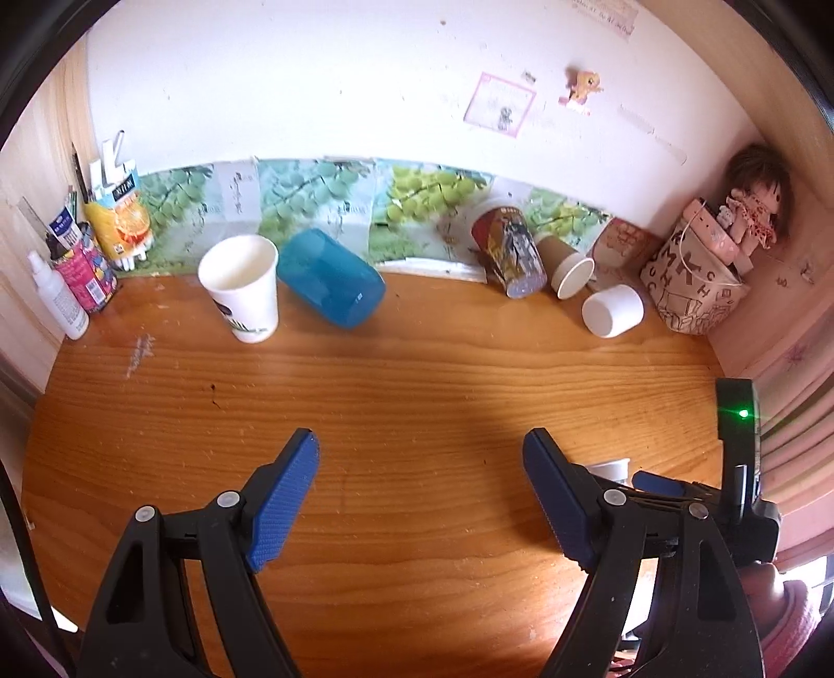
Would moving the checked cup @ 613,467 a bit to the left, as the camera sees it, bring it sideways closer to the blue cup @ 331,292?
Yes
An arrow drawn on the photo from the checked cup @ 613,467 to the blue cup @ 331,292 points which way horizontally, left or right?
Left
Would you need to add to the brown paper cup @ 566,266's x-coordinate to reach the centre's x?
No
